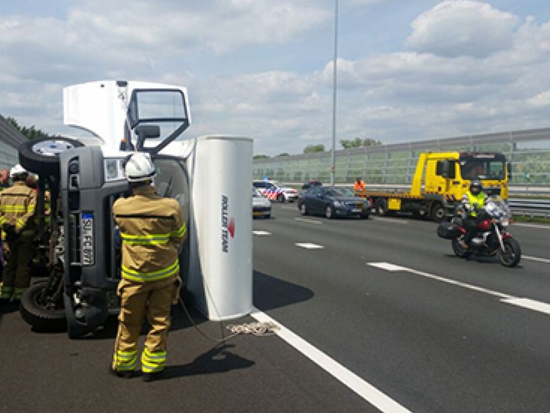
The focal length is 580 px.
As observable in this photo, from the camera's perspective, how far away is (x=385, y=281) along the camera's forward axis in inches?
392

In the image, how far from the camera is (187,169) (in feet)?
25.1

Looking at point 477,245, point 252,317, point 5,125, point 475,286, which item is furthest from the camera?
point 5,125

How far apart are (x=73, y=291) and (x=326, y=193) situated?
21505mm

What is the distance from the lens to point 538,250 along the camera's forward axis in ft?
48.2

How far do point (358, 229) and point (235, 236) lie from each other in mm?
13690

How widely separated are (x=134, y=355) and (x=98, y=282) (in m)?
1.39

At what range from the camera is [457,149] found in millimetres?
34953

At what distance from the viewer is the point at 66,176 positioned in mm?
6136

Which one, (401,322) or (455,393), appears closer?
(455,393)

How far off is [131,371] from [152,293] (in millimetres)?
688

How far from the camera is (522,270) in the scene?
11.4m

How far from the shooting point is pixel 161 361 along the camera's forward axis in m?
4.94

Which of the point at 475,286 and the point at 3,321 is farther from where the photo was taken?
the point at 475,286

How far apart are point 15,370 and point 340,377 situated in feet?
9.45

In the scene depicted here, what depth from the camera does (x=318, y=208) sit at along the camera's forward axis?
89.5 ft

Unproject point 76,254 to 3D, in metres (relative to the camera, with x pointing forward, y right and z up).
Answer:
(6.21, -2.13, -0.51)

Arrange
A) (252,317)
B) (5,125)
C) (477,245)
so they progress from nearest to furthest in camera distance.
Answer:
(252,317) < (477,245) < (5,125)

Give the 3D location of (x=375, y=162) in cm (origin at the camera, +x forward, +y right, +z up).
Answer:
(4276, 732, 320)

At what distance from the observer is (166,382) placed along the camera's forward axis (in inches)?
194

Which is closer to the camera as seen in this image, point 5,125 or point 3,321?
point 3,321

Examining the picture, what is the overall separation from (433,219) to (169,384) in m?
20.9

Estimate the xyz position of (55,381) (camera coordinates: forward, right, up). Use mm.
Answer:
(4887, -1851, -1475)
